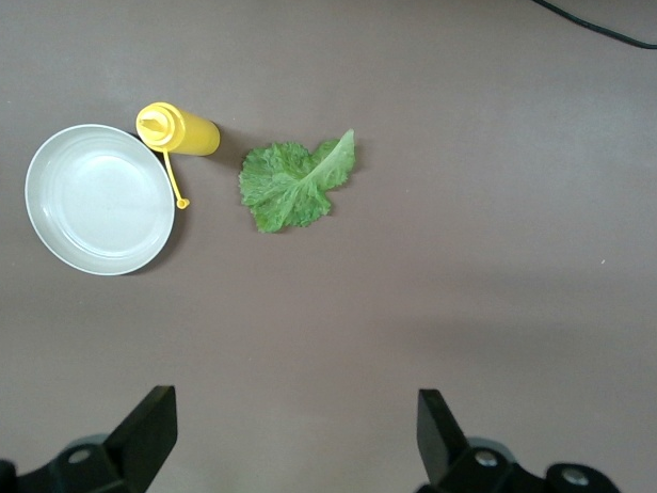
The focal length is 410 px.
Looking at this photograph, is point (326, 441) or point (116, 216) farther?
point (326, 441)

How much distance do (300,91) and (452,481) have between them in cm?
50.7

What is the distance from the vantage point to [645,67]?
1.670 feet

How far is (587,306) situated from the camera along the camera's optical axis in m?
0.568

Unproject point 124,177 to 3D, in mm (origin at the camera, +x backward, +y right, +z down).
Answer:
(-552, -274, -92)

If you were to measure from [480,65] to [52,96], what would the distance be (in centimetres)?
55.6

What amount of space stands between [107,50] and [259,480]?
0.652m

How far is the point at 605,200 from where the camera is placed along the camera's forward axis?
541mm

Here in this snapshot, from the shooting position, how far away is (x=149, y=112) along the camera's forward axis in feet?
1.286

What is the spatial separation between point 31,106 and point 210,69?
9.75 inches

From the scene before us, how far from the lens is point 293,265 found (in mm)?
572

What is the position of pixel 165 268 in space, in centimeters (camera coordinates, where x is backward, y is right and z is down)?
(-58.0, -22.9, 3.1)

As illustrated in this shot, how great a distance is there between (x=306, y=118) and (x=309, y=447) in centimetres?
47.9

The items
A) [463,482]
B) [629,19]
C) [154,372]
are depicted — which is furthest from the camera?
[154,372]

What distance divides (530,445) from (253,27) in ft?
2.306

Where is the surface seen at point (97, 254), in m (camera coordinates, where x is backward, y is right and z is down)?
(-0.567, -0.319, 0.011)

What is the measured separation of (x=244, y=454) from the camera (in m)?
0.630

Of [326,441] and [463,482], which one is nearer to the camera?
[463,482]

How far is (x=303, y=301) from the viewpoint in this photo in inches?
22.87

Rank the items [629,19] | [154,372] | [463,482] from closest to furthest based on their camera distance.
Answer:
[463,482] → [629,19] → [154,372]

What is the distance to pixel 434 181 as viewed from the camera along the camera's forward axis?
0.544 m

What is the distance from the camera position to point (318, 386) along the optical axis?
604 mm

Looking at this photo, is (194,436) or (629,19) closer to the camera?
(629,19)
